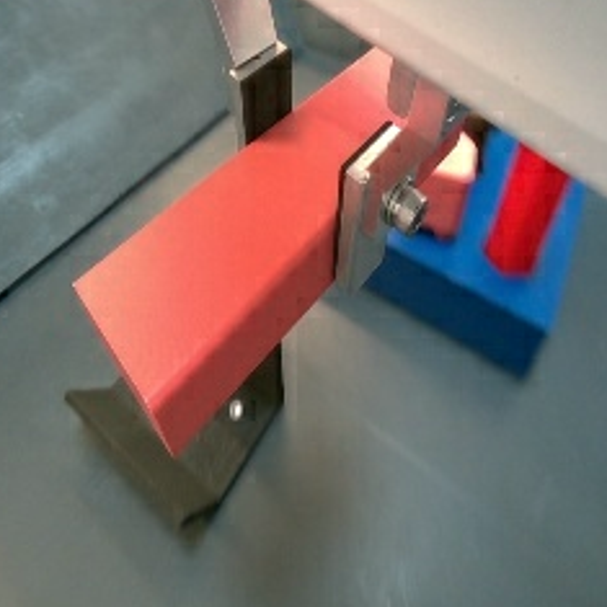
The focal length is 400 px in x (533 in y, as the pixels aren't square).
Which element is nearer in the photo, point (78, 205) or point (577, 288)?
point (577, 288)

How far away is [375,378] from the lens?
33.3 centimetres

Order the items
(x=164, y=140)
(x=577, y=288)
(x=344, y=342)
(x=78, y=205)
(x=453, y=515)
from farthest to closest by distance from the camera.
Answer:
(x=164, y=140)
(x=78, y=205)
(x=577, y=288)
(x=344, y=342)
(x=453, y=515)

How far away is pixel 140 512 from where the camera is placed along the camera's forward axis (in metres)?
0.278

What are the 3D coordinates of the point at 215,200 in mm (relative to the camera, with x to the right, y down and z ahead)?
(-28, -24, 125)

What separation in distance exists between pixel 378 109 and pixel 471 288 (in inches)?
7.93

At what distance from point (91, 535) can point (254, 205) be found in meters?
0.241

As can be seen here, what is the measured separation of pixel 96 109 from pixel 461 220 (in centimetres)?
39.5

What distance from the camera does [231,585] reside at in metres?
0.256

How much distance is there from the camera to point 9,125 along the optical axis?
0.392 meters

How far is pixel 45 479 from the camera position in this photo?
290 mm

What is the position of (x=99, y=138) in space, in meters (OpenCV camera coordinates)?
(-0.229, -0.139, 0.440)

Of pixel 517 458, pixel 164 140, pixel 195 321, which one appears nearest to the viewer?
pixel 195 321

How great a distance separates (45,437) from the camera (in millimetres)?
306

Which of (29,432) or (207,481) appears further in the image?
(29,432)

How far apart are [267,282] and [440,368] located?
261 mm

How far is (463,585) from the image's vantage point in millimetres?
256

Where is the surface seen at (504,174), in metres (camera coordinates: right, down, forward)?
(0.193, -0.093, 0.389)

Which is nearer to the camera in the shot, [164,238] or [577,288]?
[164,238]

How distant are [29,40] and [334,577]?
19.14 inches

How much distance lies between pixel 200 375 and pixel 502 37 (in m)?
0.083

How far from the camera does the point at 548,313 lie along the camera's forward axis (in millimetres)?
302

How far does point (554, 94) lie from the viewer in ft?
0.202
